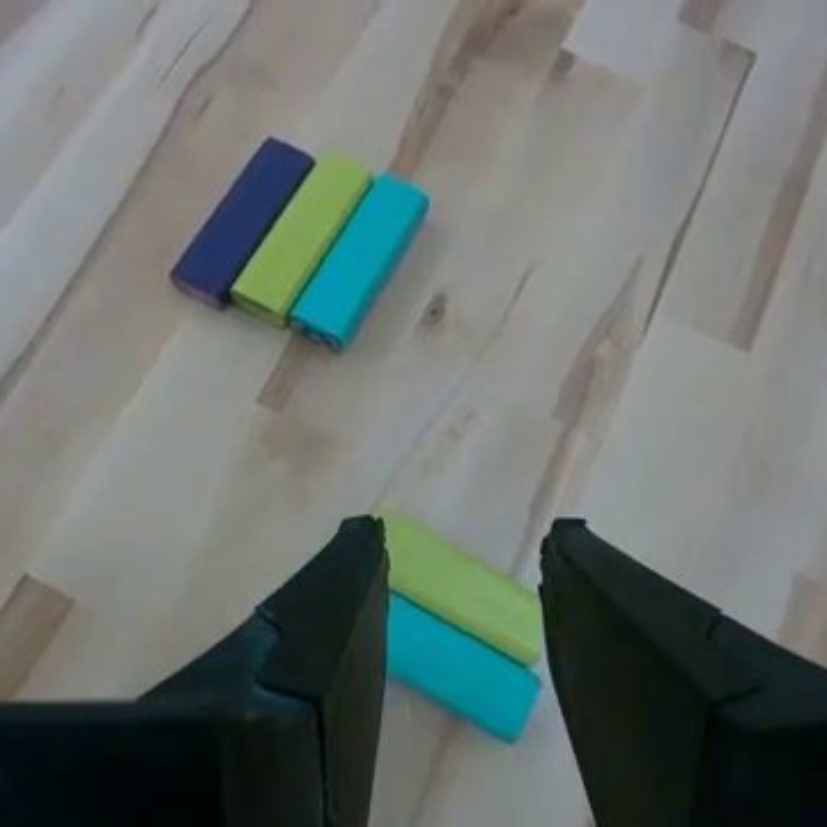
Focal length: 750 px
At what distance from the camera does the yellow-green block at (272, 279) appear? About 29.7 cm.
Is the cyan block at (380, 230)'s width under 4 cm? yep
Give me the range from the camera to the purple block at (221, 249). About 30.0 cm from the camera.
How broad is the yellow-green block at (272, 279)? Looks like 2.4 cm.
